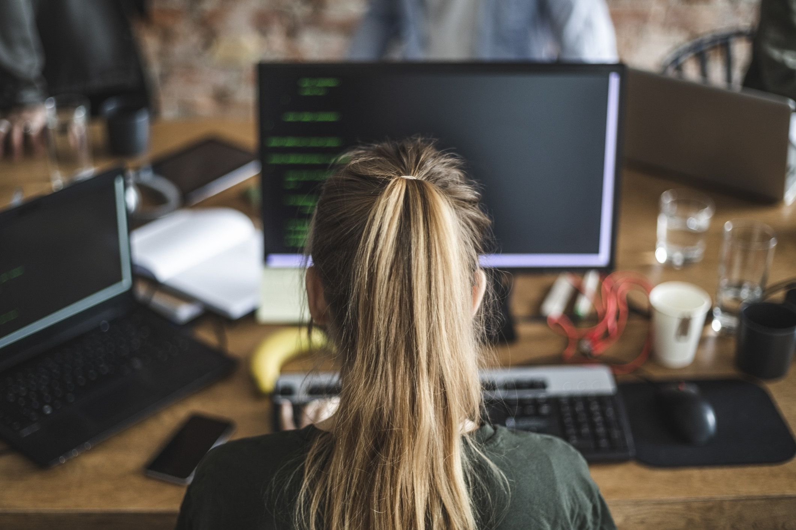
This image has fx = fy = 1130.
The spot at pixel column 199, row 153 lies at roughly 1.94 m from the camera.
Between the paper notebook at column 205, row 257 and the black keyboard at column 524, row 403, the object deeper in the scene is the paper notebook.
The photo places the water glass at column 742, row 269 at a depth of 1.55 m.
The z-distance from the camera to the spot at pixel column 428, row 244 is 1.05 m.
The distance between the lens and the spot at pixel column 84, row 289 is 1.42 m.
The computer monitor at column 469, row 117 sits 1.44 m from the camera.
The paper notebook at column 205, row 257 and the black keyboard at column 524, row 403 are 0.53 m apart.
